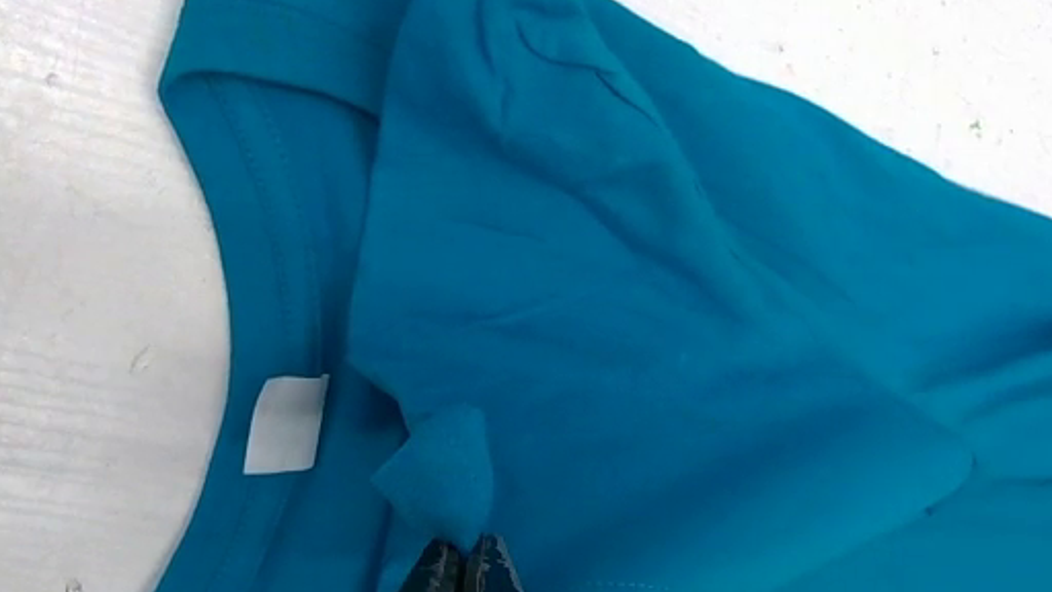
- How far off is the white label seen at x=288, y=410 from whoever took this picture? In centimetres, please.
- Its depth is about 21.0 centimetres.
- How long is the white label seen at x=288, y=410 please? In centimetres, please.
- 2.6 centimetres end to end.
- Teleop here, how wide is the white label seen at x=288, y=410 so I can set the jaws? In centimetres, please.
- 1.8 centimetres wide.
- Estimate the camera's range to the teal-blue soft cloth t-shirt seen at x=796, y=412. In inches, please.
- 10.4 inches from the camera.
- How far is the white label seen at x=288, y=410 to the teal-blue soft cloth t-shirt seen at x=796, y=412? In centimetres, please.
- Around 16.2 centimetres.
